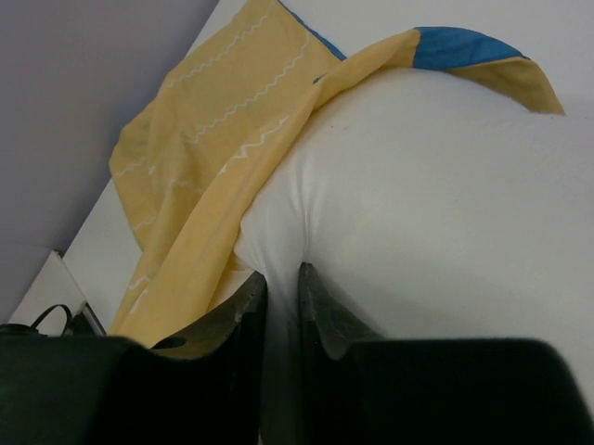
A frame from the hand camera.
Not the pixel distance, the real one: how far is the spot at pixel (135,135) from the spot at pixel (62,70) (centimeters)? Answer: ~14.9 cm.
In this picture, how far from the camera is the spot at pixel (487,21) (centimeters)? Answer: ~34.6 cm.
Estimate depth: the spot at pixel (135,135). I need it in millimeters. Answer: ~604 mm.
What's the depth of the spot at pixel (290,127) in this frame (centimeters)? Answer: ~17.3 cm.
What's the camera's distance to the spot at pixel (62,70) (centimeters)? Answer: ~58.0 cm.
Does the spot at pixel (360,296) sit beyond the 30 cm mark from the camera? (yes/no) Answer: No.
